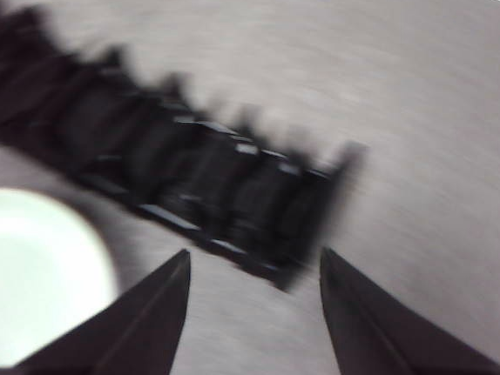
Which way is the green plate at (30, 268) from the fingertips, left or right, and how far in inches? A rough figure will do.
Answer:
Left 7 inches
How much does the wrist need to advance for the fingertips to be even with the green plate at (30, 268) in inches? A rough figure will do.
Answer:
About 6 inches
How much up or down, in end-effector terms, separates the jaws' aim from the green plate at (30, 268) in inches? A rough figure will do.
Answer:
Down 5 inches
